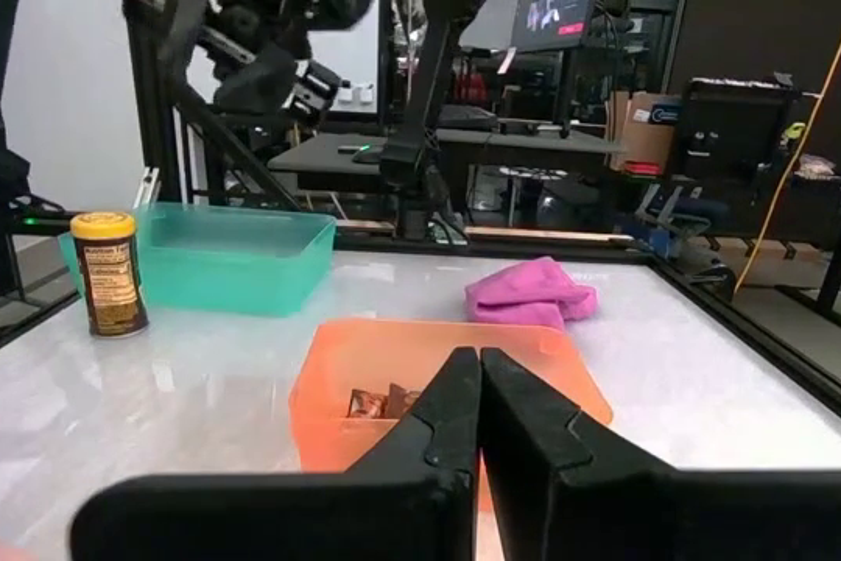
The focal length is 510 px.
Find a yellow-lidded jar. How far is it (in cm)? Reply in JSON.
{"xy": [102, 228], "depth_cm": 41.1}
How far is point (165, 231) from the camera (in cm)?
64.1
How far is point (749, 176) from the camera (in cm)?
215.1
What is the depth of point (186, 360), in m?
0.440
